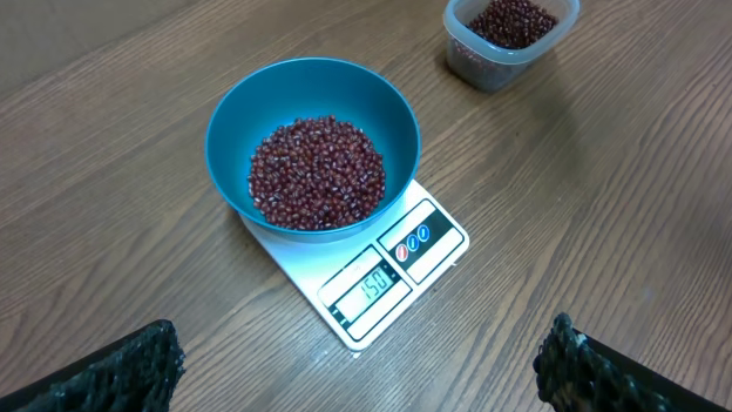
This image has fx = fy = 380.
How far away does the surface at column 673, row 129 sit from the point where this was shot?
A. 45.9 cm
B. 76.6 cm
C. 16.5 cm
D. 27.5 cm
A
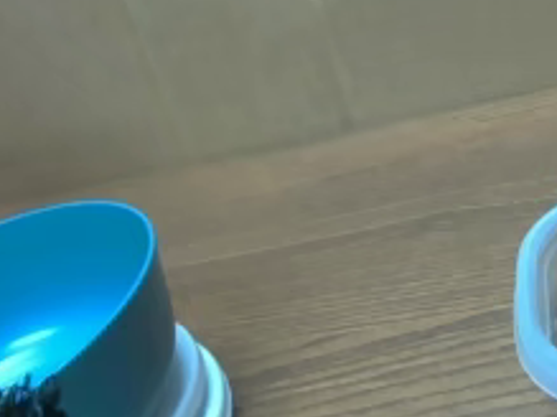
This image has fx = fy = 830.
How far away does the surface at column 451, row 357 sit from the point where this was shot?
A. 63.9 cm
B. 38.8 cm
B
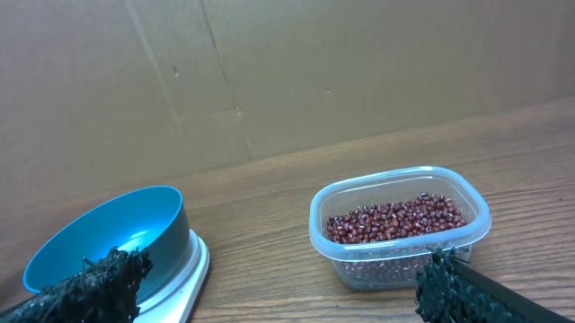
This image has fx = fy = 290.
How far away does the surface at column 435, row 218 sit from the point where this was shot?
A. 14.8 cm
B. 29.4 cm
B
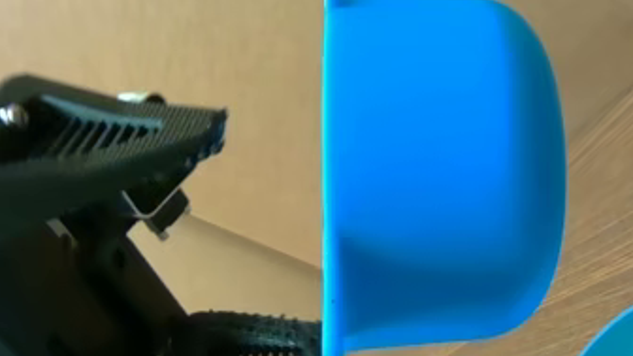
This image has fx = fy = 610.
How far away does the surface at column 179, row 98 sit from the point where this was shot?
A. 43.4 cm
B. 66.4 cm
B
